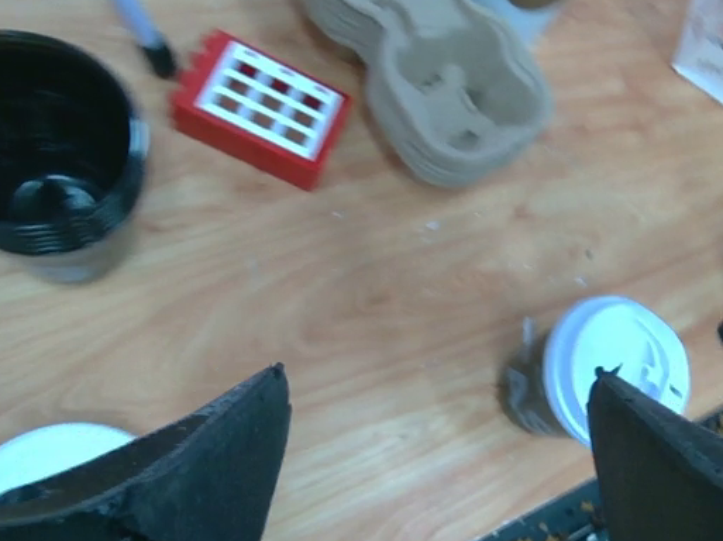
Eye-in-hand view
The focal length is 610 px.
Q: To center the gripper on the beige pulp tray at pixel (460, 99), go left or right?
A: Relative to the gripper, the beige pulp tray at pixel (460, 99) is on the right.
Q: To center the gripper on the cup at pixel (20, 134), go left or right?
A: Relative to the gripper, the cup at pixel (20, 134) is on the left.
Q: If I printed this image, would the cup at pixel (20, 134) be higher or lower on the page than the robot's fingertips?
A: In the image, the cup at pixel (20, 134) appears higher than the robot's fingertips.
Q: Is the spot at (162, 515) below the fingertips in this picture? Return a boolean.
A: True.
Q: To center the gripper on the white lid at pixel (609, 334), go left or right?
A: Relative to the gripper, the white lid at pixel (609, 334) is on the right.
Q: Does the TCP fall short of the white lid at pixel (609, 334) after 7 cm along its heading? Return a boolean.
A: True
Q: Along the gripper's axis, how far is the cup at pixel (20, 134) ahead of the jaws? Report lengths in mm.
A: In the pointing direction, the distance still to close between the jaws and the cup at pixel (20, 134) is 167 mm.
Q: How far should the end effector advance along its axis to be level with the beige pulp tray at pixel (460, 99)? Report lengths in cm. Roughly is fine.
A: Measured along the approach axis, the fingertips are short of the beige pulp tray at pixel (460, 99) by 31 cm.
